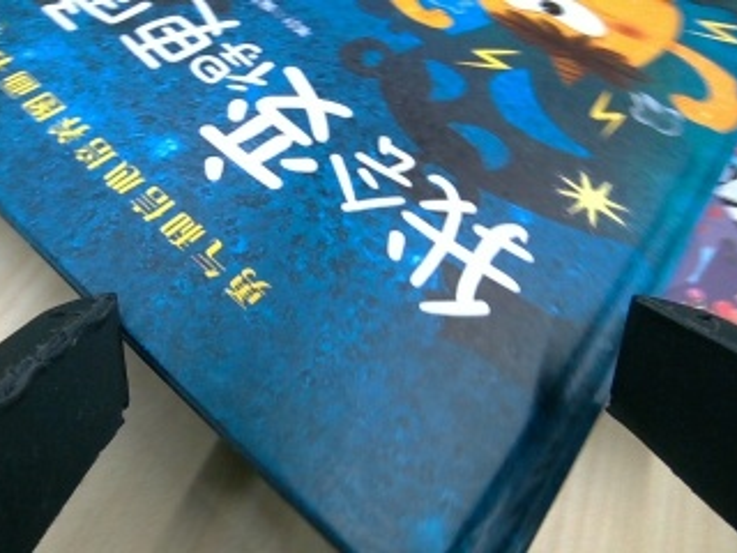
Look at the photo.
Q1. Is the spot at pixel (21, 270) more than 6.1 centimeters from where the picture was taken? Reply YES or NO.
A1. YES

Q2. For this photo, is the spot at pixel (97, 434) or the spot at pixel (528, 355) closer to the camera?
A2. the spot at pixel (97, 434)

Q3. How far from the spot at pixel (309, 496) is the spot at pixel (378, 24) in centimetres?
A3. 13.6 centimeters

